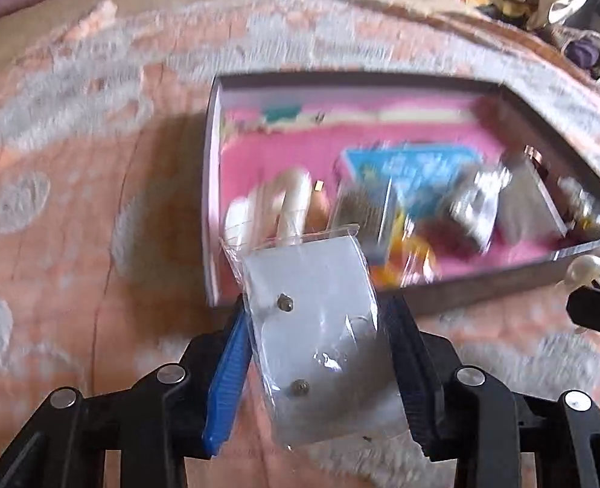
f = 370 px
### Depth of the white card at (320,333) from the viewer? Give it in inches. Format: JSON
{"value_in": 4}

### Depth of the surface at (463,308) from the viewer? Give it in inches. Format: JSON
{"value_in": 8}

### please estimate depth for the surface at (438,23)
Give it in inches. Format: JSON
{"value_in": 23}

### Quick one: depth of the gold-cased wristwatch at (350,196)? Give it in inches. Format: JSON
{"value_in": null}

